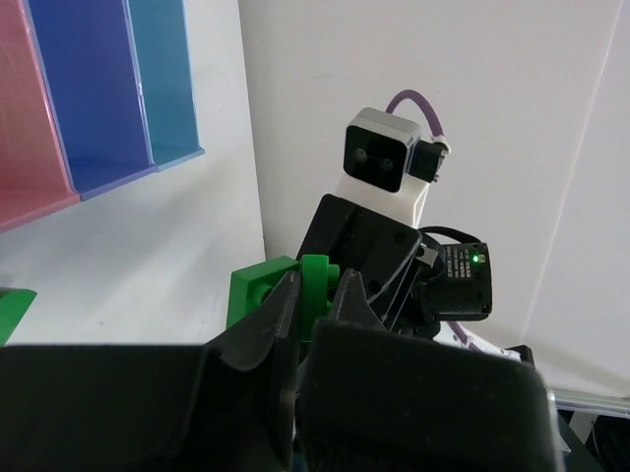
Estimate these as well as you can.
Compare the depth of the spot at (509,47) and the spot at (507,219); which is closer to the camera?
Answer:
Out of the spot at (509,47) and the spot at (507,219), closest to the camera is the spot at (509,47).
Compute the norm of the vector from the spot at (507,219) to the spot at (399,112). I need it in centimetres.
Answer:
The direct distance between the spot at (507,219) and the spot at (399,112) works out to 28.8 centimetres.
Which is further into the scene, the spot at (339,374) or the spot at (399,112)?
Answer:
Of the spot at (339,374) and the spot at (399,112), the more remote from the camera is the spot at (399,112).
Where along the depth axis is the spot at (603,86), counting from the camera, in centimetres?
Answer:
The z-distance from the camera to the spot at (603,86) is 59.3 centimetres.
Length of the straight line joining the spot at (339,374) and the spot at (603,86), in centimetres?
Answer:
The straight-line distance between the spot at (339,374) and the spot at (603,86) is 75.6 centimetres.
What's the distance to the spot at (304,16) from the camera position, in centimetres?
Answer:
The distance between the lens and the spot at (304,16) is 62.5 centimetres.
